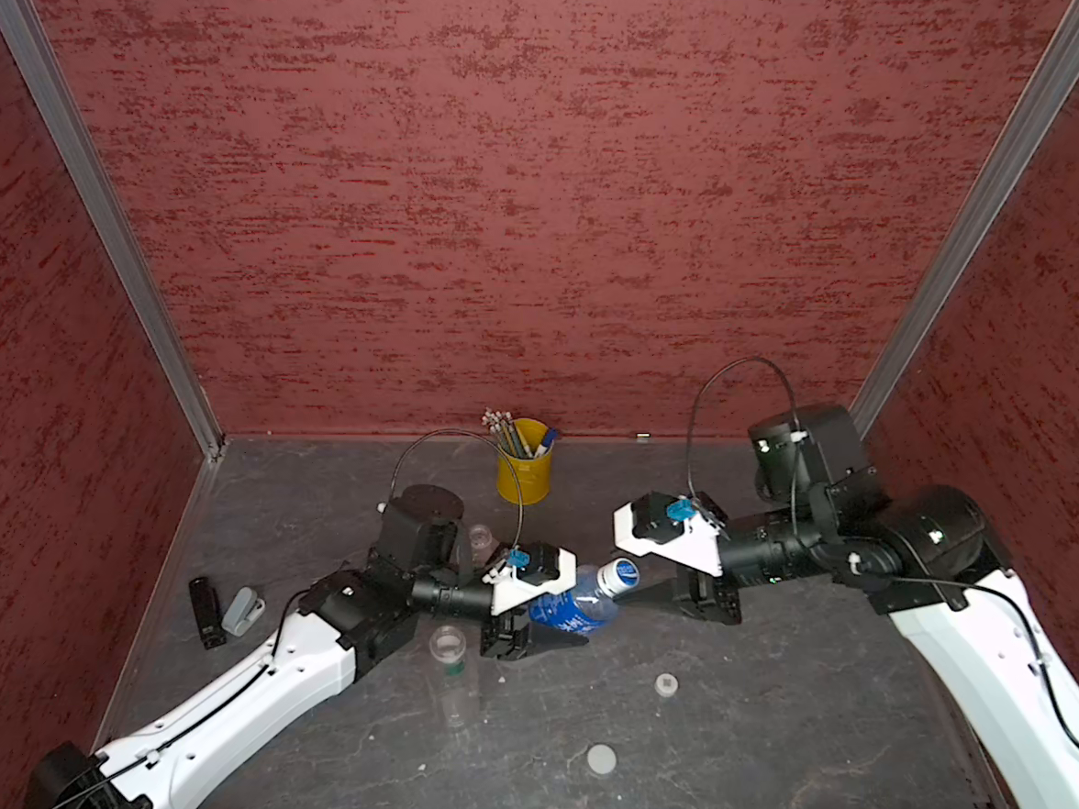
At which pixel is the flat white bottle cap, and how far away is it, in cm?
(602, 759), 86.8 cm
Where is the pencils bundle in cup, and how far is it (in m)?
(505, 428), 1.016 m
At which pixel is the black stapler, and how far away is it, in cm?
(206, 606), 97.1 cm
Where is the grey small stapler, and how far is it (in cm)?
(247, 609), 97.1 cm
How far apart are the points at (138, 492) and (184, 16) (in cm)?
63.5
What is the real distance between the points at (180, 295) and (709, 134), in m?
0.803
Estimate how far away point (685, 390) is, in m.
1.186
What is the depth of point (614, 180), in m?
0.893
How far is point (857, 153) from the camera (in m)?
0.867
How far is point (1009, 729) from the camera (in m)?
0.409
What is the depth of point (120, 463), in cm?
97.9
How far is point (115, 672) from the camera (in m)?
0.984
